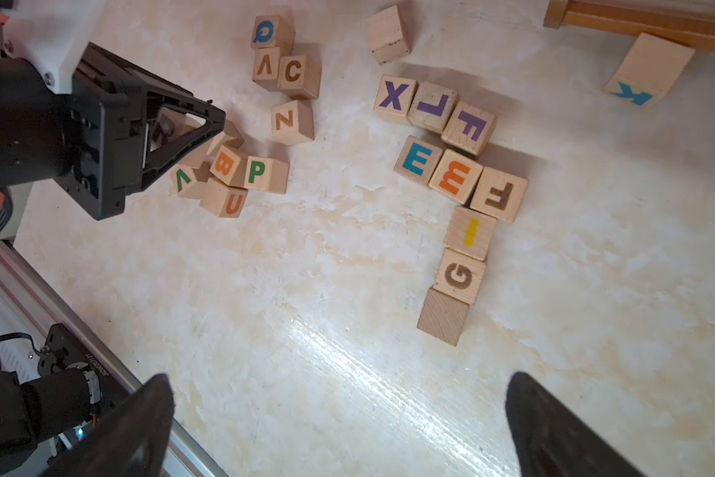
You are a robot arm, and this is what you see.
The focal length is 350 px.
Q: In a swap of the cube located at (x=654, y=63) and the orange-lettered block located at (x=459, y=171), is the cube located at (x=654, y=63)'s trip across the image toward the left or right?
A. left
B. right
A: A.
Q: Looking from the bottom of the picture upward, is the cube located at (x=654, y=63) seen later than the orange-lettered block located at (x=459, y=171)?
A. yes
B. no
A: A.
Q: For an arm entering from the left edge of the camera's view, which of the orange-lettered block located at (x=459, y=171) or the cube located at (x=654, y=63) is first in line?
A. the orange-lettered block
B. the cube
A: A.
